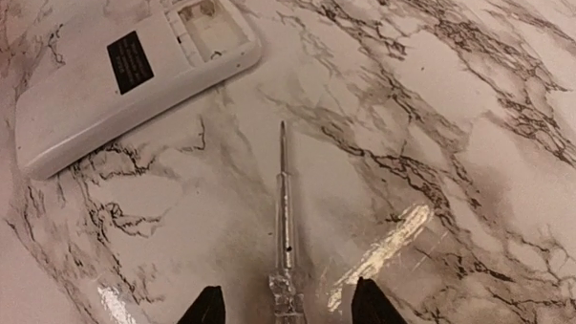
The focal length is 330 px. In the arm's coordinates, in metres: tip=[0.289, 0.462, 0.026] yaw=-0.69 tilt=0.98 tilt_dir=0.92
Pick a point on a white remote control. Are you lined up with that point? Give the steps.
White remote control: at (187, 48)
Going straight down, the gripper lands at: (290, 298)
Offset right in the image: about -0.043 m
Offset up in the image: about 0.103 m
Image right, in the arm's axes = (cos(yaw), sin(yaw)) = (cos(-0.69), sin(-0.69)) = (0.771, -0.637)
Image up, in the arm's axes = (-sin(yaw), cos(yaw)) = (0.637, 0.771)
Move = offset right * image right + offset up * image up = -0.043 * (0.771, -0.637) + 0.103 * (0.637, 0.771) = (0.032, 0.107) m
New position = tip + move = (0.289, 0.462) + (0.032, 0.107) = (0.321, 0.569) m
Distance to move = sqrt(0.032^2 + 0.107^2) = 0.112 m
Lined up (within 0.02 m)? 0.112 >= 0.02, so no
